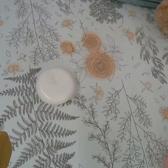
Measured from the camera, the floral cloth seen at (136, 116) is 10 inches away.
For the fingers to line up with the floral cloth seen at (136, 116), the hand should shift 2 inches to the right.
The along-axis distance from the fingertips to the round white case seen at (55, 86) works out to 5 inches.
